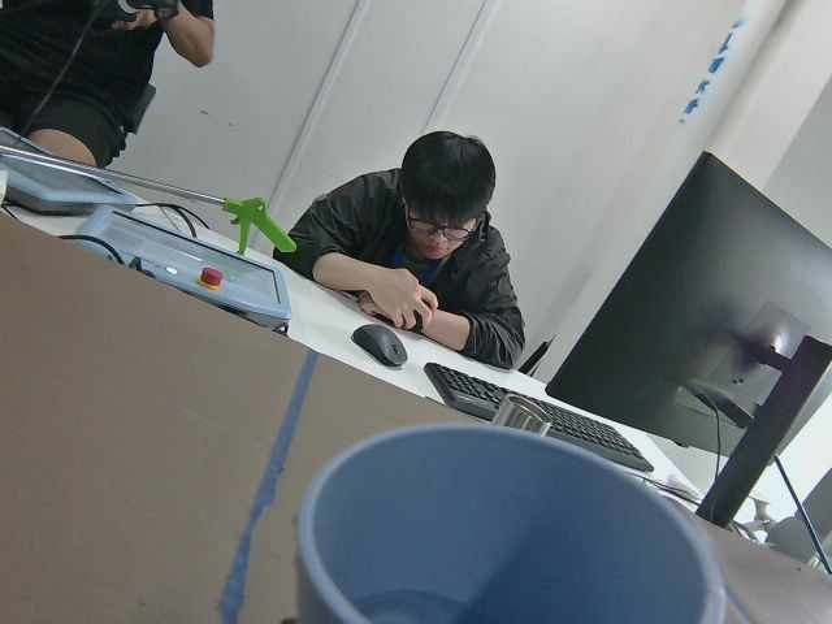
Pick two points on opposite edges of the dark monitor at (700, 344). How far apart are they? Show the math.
Physical size ≈ 30.8 cm
Edge pixels: (644, 429), (787, 216)
Apparent size = sqrt((787 - 644)^2 + (429 - 216)^2) = 257 px
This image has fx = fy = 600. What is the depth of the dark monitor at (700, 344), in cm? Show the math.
Distance from the camera = focal length * physical size / apparent size = 600 * 30.8 / 257 = 71.9 cm
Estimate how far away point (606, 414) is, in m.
0.739
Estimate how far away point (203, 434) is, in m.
0.364
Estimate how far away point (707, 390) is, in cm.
78.8
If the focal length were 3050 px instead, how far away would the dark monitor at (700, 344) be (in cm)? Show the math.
Distance from the camera = focal length * physical size / apparent size = 3050 * 30.8 / 257 = 365.5 cm
